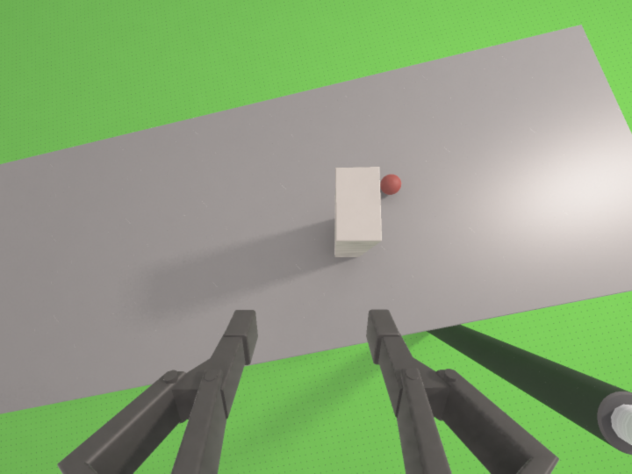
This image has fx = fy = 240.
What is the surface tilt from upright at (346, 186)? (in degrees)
90

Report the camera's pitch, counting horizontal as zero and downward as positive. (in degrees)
80

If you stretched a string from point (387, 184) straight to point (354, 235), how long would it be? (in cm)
24.5

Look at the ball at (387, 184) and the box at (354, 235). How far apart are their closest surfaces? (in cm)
6.6

